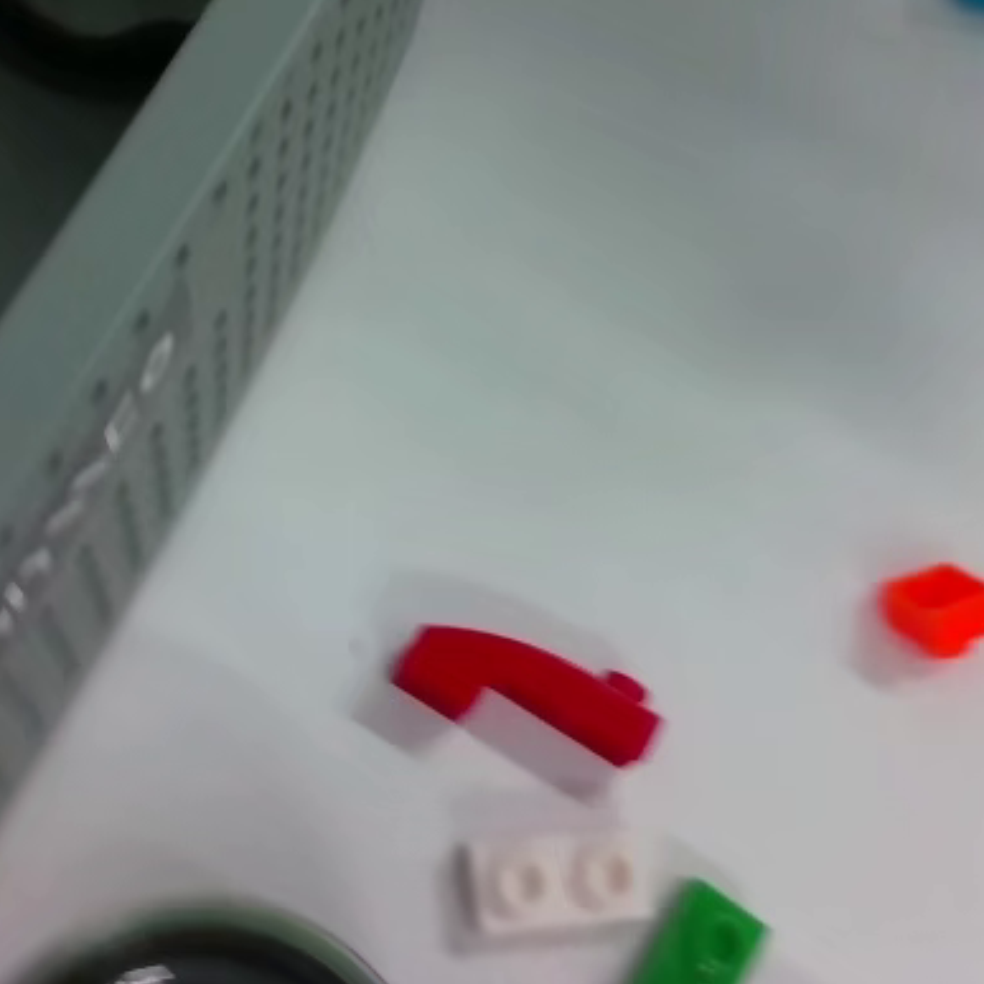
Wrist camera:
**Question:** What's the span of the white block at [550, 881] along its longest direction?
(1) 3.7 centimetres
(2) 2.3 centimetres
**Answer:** (1) 3.7 centimetres

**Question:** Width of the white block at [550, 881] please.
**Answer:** 1.7 centimetres.

